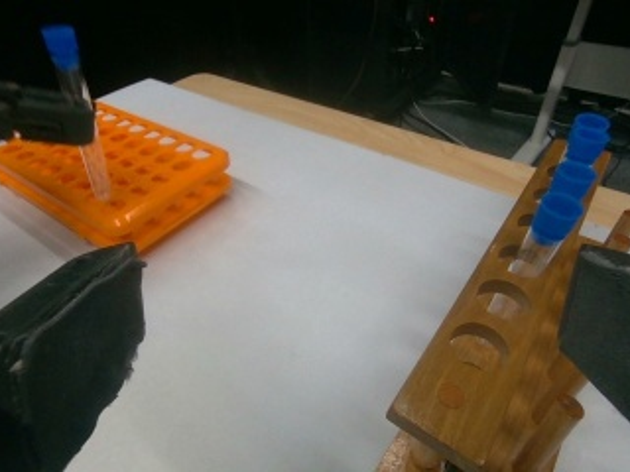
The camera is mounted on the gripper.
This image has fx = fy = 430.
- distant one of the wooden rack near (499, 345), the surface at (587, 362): The wooden rack near (499, 345).
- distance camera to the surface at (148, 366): 0.265 metres.
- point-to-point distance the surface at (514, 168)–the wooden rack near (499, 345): 0.336 metres.
